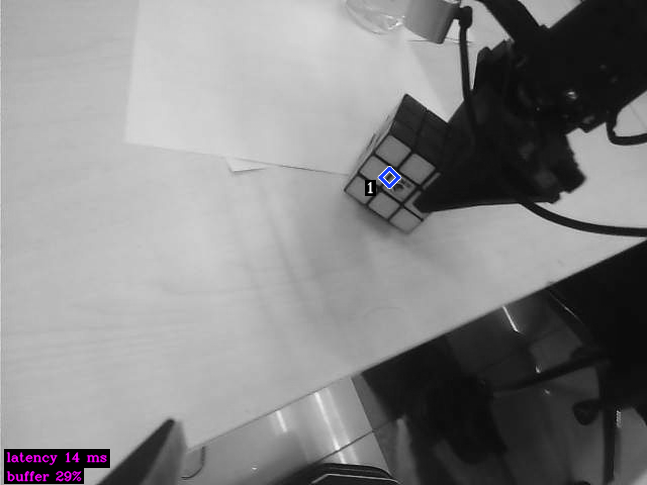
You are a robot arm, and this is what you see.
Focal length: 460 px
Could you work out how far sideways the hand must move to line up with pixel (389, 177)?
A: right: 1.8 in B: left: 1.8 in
A
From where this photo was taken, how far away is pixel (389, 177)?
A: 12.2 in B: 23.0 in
A
